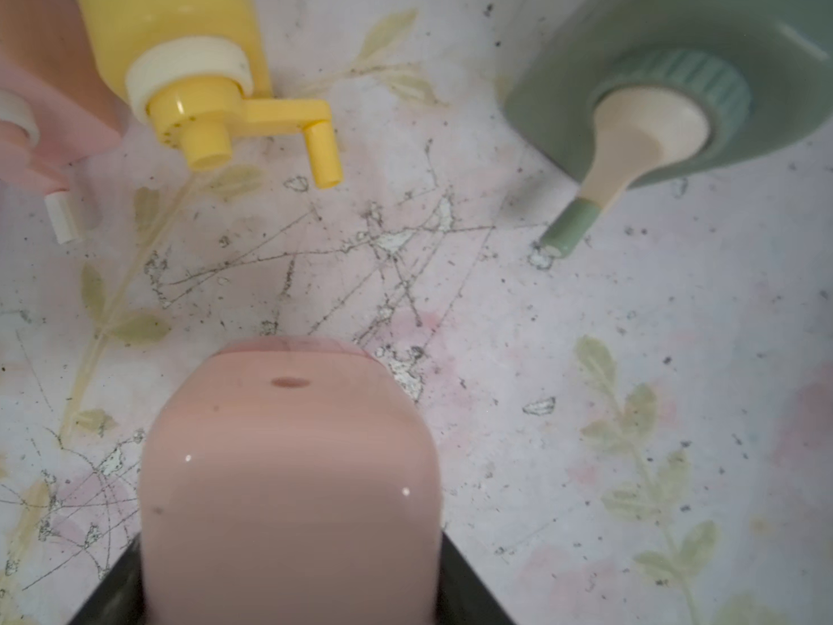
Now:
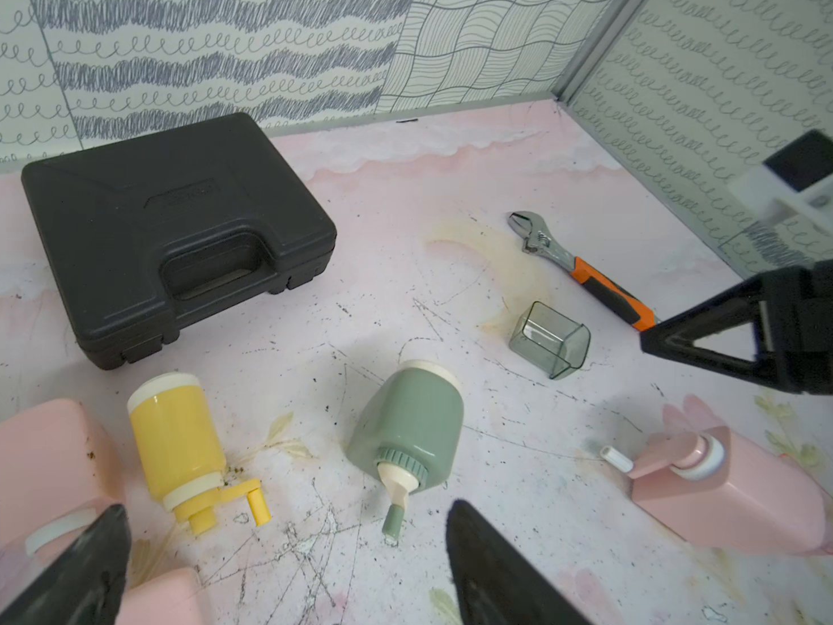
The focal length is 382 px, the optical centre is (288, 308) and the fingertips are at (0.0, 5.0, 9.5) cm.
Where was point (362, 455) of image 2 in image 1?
[558, 90]
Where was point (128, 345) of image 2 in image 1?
out of view
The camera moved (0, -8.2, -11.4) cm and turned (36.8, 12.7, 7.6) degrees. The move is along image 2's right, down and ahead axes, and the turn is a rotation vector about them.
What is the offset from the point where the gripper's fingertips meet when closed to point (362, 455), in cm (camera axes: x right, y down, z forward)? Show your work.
Match in image 1: (558, 90)
Lens distortion: small, but non-square pixels can throw off triangulation
Depth by eye: about 27.9 cm
Right of the camera: about 5.4 cm
Down from the camera: about 10.1 cm
Offset = (right, down, depth) - fingertips = (5.4, 10.1, 27.9) - (0.0, 5.0, 9.5) = (5.4, 5.1, 18.4) cm
Between the fingers? no
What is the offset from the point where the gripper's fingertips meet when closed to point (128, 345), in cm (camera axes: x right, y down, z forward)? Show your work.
Match in image 1: out of view, so can't triangulate
Depth by eye: about 29.4 cm
Right of the camera = (x - centre x) * depth / focal length = (128 - 288) * 29.4 / 382 = -12.3 cm
Down from the camera = (y - centre y) * depth / focal length = (345 - 308) * 29.4 / 382 = 2.8 cm
Offset = (right, down, depth) - fingertips = (-12.3, 2.8, 29.4) - (0.0, 5.0, 9.5) = (-12.3, -2.2, 19.9) cm
Between the fingers? no
